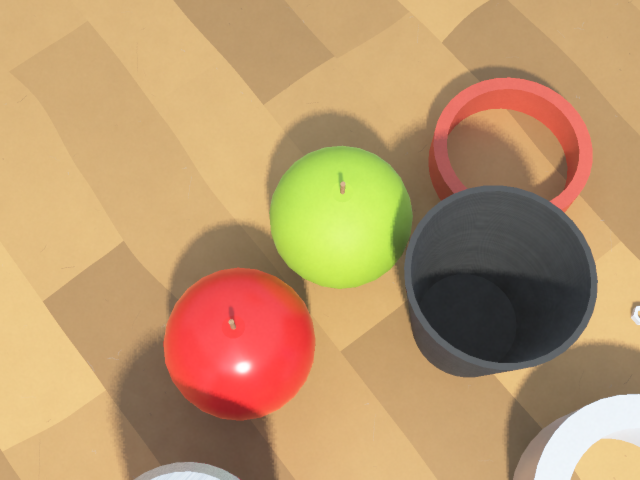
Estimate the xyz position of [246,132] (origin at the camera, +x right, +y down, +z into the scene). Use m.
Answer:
(-0.045, -0.066, 0.498)

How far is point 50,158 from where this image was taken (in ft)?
1.614

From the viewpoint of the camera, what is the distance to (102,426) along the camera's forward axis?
17.29 inches

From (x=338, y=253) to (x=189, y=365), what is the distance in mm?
91

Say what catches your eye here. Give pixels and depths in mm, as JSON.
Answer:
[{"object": "cup", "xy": [497, 282], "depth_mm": 458}]

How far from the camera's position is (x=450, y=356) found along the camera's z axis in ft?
1.211

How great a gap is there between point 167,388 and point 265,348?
90mm

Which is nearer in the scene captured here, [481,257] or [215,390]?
[215,390]

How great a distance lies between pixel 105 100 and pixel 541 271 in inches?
11.07

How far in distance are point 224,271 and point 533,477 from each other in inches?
7.09

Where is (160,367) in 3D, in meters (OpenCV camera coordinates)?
(-0.088, 0.070, 0.450)

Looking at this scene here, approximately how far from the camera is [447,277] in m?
0.463

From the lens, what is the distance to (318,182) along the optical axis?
0.411m

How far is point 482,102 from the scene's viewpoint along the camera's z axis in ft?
1.612

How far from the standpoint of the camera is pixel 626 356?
0.452 metres

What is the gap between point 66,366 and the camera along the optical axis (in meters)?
0.450

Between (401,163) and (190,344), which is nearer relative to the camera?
(190,344)
